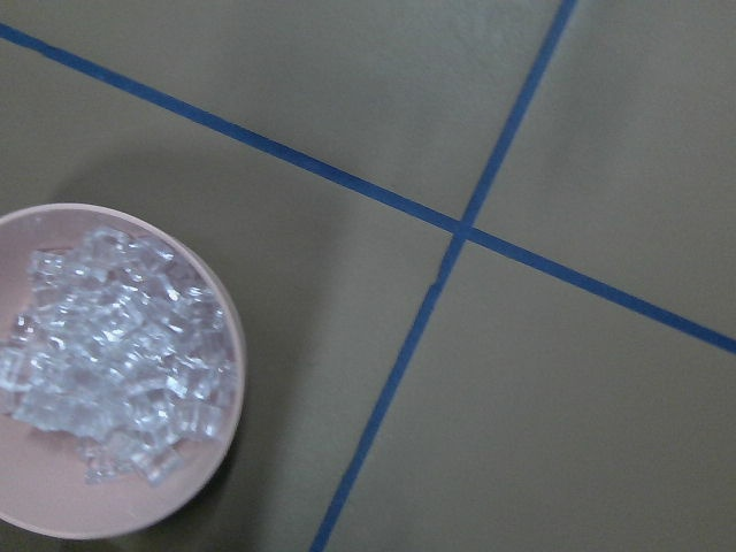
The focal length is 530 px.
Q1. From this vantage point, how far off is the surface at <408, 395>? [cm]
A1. 40.3cm.

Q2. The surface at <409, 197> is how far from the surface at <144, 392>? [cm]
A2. 22.8cm.

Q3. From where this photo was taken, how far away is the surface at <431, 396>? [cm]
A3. 40.3cm.

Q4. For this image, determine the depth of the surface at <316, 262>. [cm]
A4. 39.7cm.

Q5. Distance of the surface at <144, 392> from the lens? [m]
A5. 0.353m.

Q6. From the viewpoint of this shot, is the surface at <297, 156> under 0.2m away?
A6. No.

